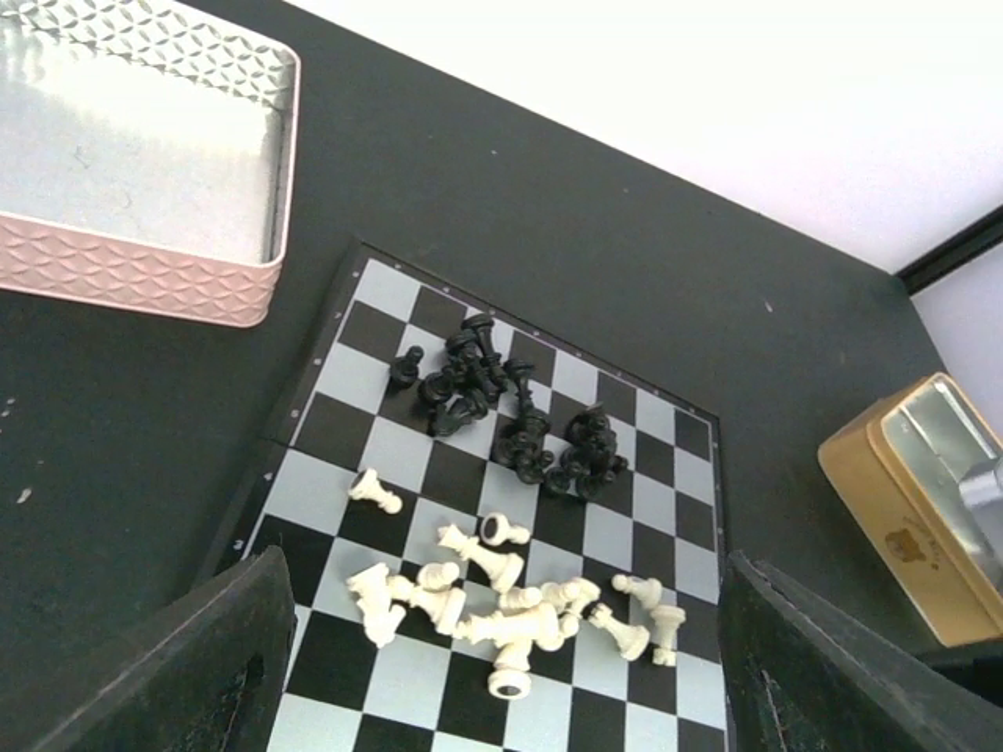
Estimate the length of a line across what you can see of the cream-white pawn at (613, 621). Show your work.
Actual size ≈ 3.0 cm
Edge pixels: (597, 605), (642, 651)
Size in pixels = √((642 − 597)² + (651 − 605)²) = 64 px
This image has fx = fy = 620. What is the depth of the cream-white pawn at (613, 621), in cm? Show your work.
Depth = focal length × actual size ÷ size in pixels = 620 × 3.0 ÷ 64 = 29.1 cm
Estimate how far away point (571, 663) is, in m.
0.29
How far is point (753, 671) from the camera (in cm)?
8.9
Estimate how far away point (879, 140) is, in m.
0.64
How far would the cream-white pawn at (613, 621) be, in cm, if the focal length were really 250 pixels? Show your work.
Depth = focal length × actual size ÷ size in pixels = 250 × 3.0 ÷ 64 = 11.7 cm
